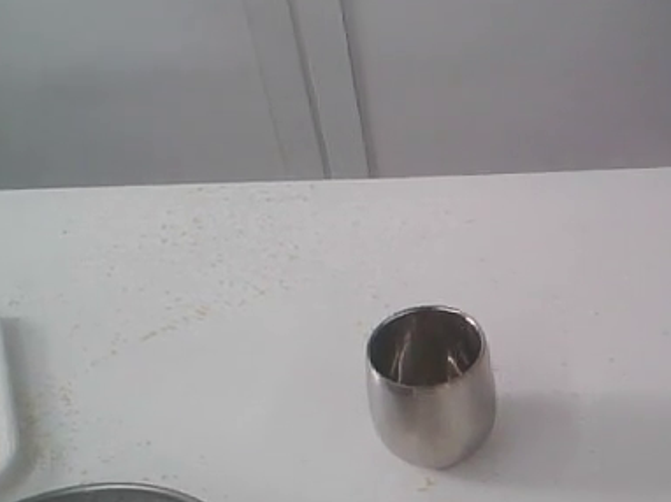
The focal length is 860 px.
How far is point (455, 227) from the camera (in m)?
0.690
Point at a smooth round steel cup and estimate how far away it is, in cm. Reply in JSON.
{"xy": [432, 397], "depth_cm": 46.2}
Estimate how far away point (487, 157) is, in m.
1.178
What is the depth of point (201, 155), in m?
1.202
